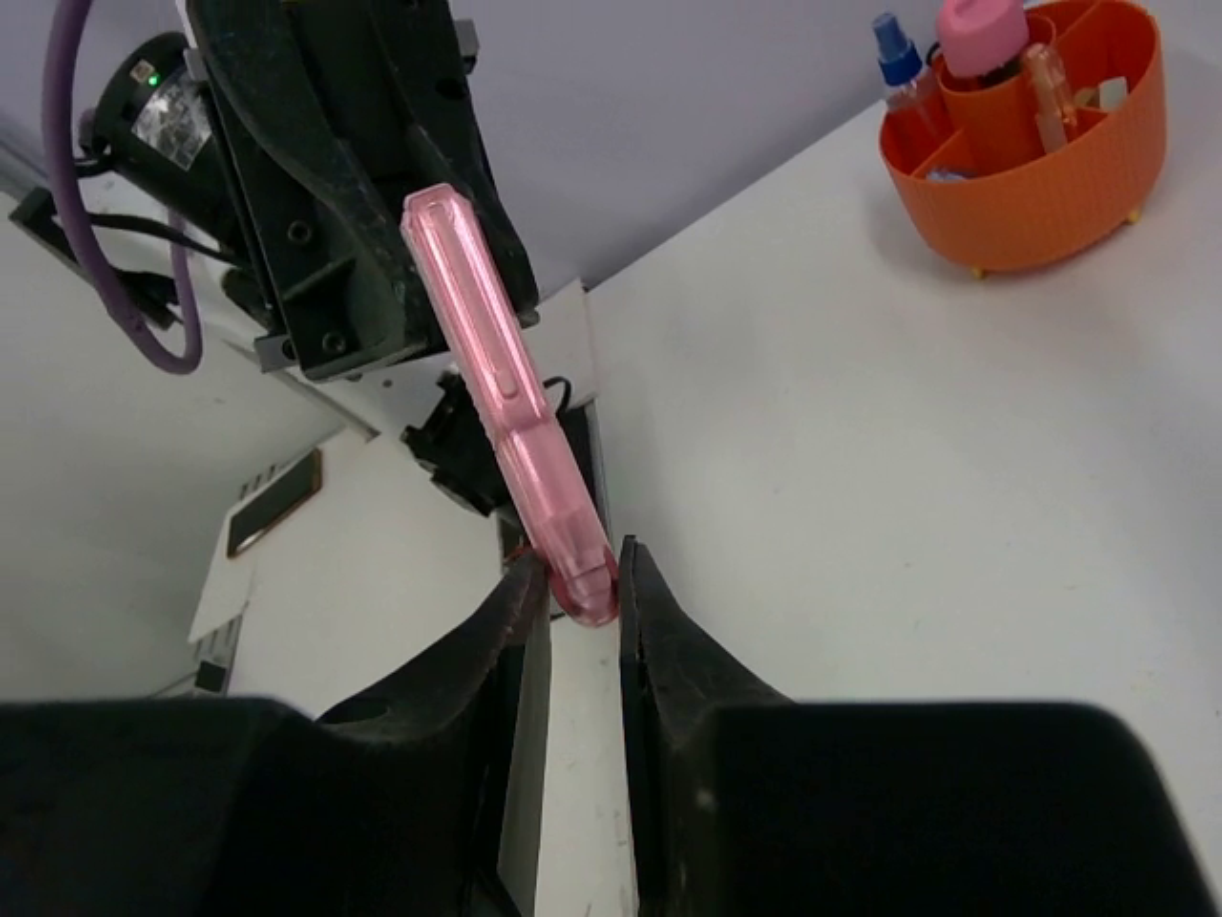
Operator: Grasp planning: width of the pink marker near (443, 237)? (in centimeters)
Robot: 1.2cm.
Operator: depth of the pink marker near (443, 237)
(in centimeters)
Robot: 13.9cm.
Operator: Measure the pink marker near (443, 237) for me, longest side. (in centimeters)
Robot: 8.9cm.
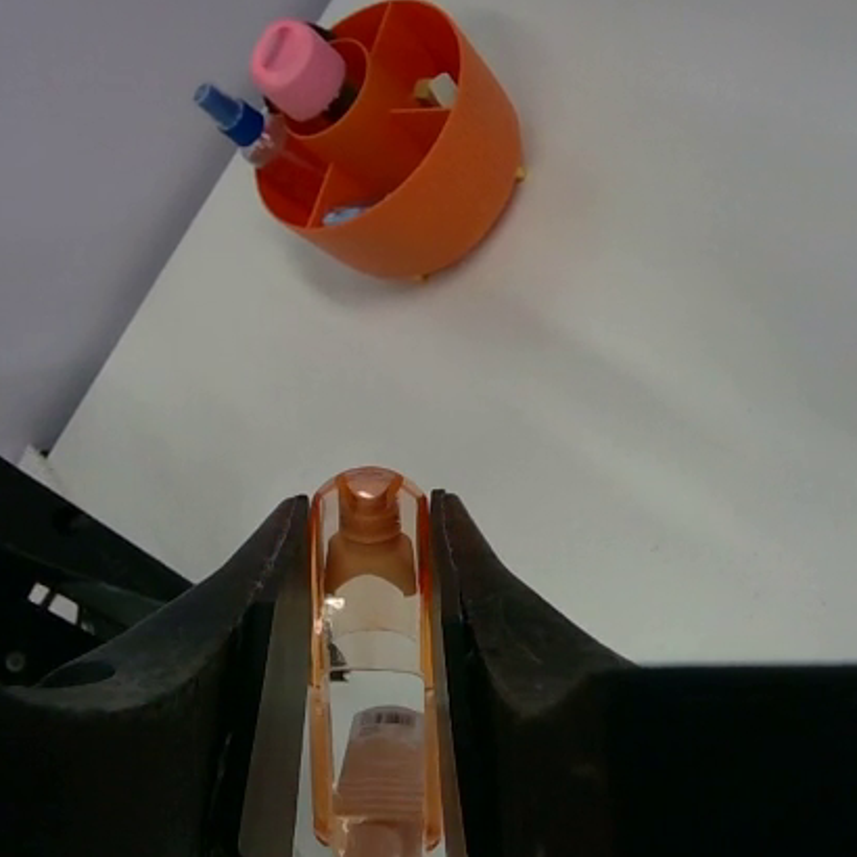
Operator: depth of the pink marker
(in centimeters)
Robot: 41.2cm.
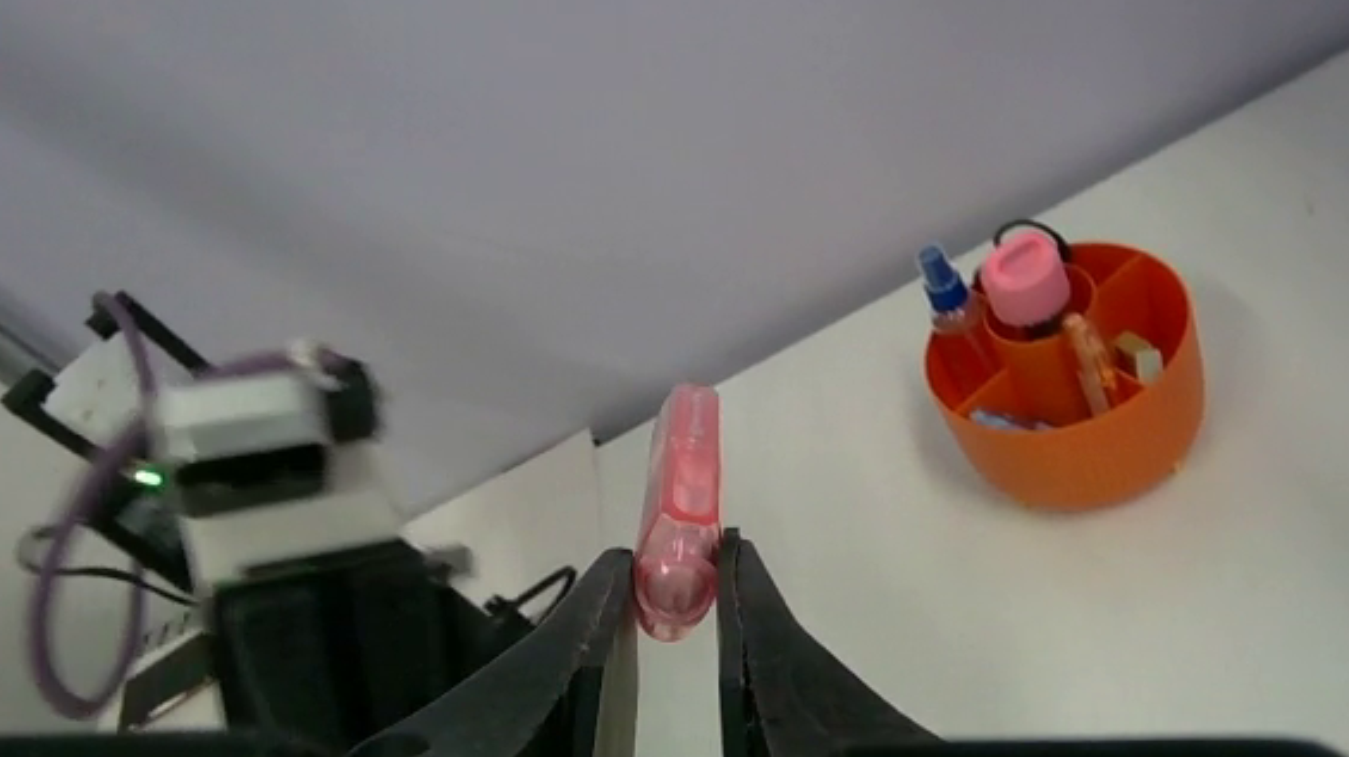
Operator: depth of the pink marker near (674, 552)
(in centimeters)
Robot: 14.2cm.
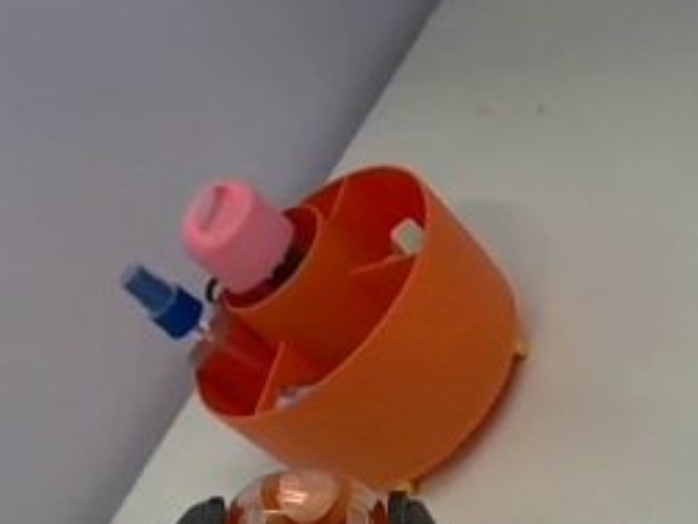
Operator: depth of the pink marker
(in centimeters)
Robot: 47.4cm.
